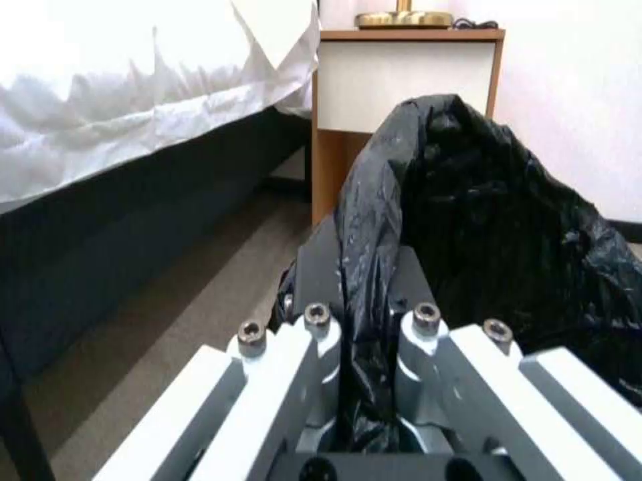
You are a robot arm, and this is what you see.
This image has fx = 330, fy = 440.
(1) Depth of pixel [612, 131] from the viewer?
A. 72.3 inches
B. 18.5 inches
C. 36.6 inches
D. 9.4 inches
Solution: C
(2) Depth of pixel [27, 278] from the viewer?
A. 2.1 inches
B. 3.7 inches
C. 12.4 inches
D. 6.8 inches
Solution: C
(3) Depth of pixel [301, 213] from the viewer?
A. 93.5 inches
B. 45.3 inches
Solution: B
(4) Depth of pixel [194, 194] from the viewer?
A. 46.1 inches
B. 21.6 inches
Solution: B
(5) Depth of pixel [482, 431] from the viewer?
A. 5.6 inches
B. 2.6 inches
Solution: B
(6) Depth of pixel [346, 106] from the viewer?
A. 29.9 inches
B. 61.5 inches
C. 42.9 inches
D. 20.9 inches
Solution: A
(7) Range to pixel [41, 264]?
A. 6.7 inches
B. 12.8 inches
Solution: B
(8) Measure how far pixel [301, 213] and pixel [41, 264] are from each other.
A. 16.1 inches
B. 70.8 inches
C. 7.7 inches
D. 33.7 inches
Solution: D
